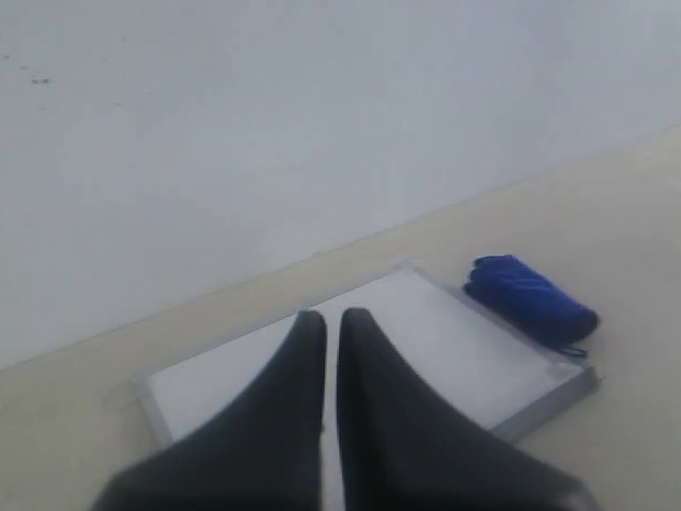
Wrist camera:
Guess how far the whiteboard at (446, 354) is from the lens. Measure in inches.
About 24.3 in from the camera.
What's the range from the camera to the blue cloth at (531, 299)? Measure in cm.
The depth is 64.4 cm.
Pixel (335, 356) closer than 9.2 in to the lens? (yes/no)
yes
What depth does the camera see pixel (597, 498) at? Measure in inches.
17.9 in.
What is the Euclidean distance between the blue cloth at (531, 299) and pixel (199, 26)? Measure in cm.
Approximately 49.6 cm.
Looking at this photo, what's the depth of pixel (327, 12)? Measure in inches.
The camera is 26.2 in from pixel (327, 12).
